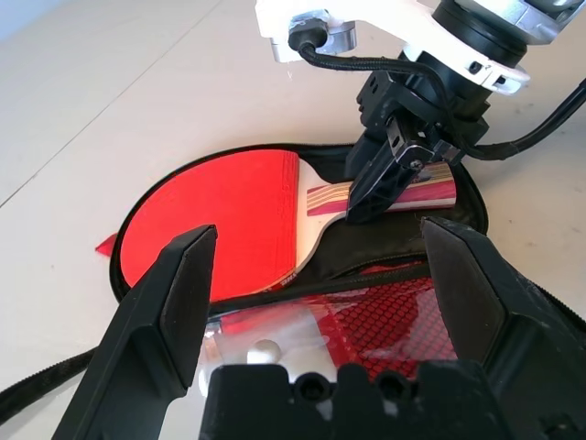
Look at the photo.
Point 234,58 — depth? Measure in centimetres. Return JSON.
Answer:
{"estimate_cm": 47.0}
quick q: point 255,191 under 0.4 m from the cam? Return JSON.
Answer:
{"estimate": true}
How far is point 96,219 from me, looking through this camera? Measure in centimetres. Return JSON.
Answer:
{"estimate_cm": 32.3}
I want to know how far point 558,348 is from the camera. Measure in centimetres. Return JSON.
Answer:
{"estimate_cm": 6.7}
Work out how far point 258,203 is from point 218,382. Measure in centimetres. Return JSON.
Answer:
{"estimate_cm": 21.2}
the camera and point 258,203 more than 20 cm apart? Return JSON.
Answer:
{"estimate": true}
